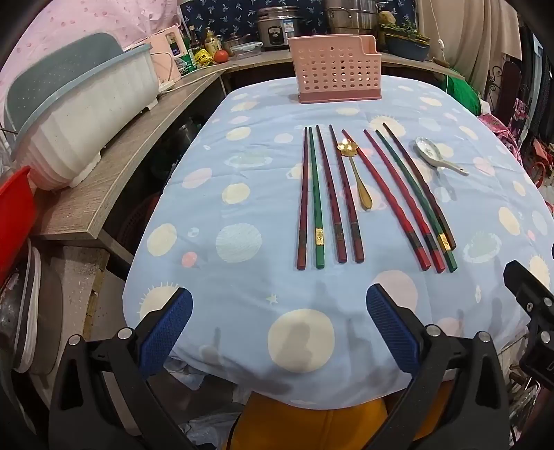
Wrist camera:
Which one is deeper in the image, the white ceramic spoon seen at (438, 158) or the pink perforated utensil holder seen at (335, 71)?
The pink perforated utensil holder
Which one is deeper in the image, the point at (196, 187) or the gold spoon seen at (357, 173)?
The point at (196, 187)
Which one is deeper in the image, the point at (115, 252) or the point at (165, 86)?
The point at (165, 86)
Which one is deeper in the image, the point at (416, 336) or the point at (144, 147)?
The point at (144, 147)
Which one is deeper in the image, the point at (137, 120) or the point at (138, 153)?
The point at (137, 120)
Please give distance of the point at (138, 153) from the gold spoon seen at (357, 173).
0.315 metres
